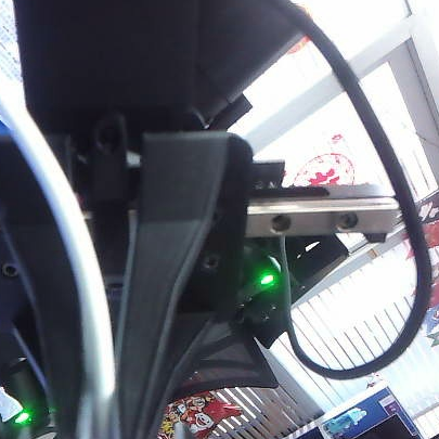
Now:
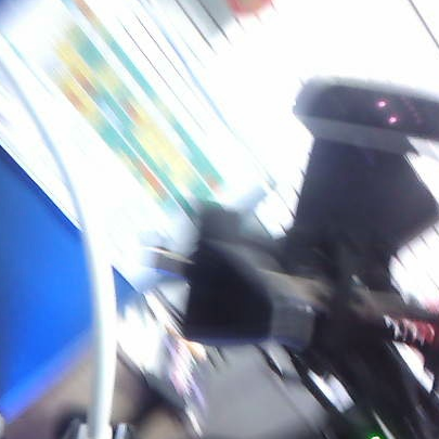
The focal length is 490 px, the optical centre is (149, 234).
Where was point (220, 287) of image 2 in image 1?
moved
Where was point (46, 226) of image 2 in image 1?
out of view
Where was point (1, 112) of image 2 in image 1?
out of view
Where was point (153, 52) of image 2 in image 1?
out of view
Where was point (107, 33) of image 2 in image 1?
out of view
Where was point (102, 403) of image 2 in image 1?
moved
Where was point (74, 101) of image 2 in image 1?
out of view
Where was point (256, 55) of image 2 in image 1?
out of view
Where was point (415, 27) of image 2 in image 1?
out of view
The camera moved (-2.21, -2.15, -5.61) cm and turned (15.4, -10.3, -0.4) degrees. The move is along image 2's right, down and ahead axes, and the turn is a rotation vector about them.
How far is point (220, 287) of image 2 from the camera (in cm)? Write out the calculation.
Same point in image 1: it moved, so can't triangulate
Depth by eye: about 20.8 cm
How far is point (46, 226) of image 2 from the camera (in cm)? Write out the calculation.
Same point in image 1: out of view, so can't triangulate
Depth by eye: about 55.4 cm
